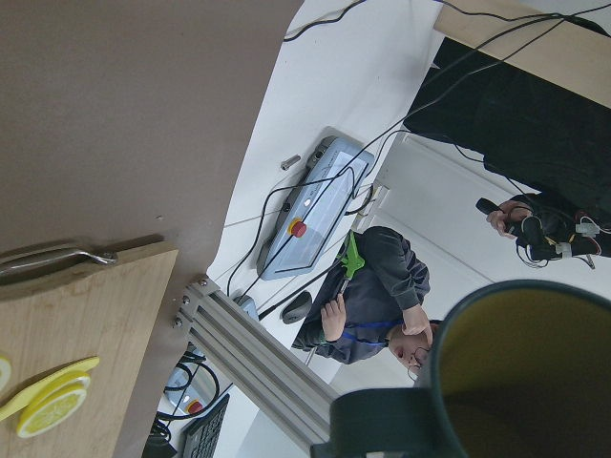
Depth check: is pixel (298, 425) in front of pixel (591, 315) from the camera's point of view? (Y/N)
N
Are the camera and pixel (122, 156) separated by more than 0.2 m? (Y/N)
Y
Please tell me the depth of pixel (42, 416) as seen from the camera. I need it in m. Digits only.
0.370
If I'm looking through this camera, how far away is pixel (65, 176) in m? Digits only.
0.289
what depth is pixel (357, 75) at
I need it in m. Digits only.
0.745
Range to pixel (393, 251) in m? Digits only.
1.375
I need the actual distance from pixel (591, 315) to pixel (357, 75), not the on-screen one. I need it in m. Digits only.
0.671
